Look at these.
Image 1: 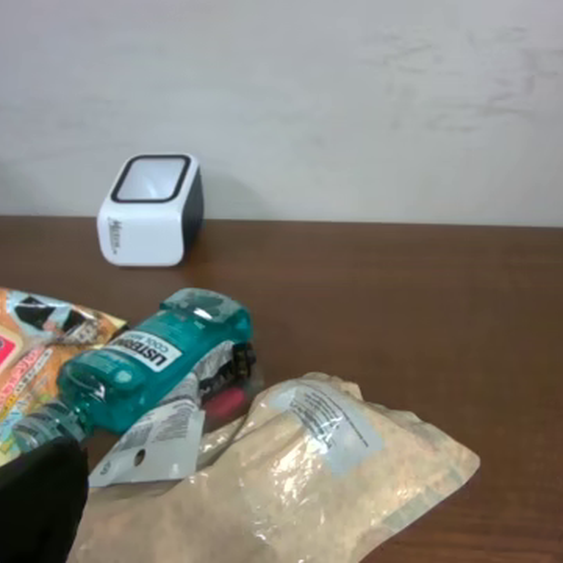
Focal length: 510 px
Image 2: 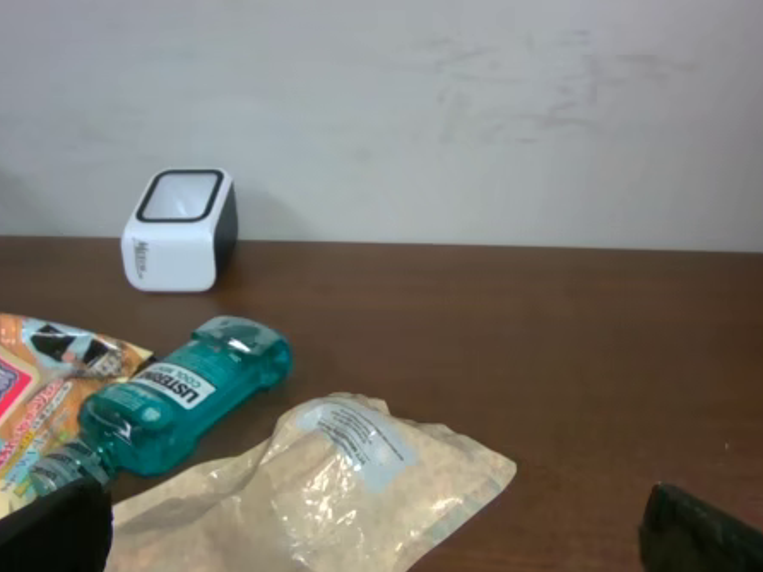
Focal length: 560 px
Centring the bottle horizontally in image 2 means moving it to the right.
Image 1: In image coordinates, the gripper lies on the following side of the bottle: right.
